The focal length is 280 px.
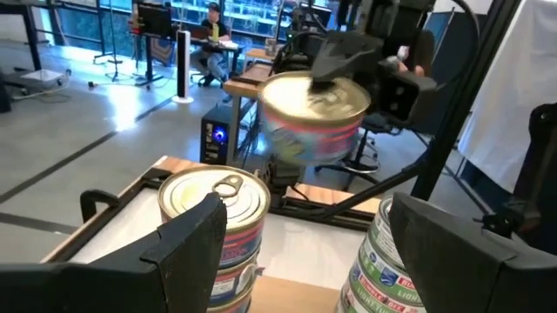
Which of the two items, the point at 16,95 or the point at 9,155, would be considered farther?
the point at 16,95

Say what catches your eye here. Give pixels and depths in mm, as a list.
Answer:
- gold lid (300, 89): 233 mm

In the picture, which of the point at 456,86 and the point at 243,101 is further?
the point at 243,101

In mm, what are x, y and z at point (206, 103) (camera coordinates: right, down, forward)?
(-1111, -842, 4190)

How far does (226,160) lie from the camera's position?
93.81 inches

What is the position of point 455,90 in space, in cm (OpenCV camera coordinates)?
(38.1, -15.0, 61.0)

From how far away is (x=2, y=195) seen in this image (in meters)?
1.887

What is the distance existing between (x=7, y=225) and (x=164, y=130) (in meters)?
1.703

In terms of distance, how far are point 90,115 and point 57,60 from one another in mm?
2253

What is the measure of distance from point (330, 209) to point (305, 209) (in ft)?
0.241

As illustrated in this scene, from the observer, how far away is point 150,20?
3.904 meters

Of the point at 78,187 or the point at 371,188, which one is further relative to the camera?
the point at 78,187

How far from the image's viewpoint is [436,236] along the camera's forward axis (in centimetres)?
7.7

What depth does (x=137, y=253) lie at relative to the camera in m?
0.062

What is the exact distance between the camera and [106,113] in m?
3.334

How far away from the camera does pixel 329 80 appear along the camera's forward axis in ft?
0.814

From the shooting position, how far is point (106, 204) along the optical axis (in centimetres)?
69.7

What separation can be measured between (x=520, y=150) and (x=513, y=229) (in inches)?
88.57
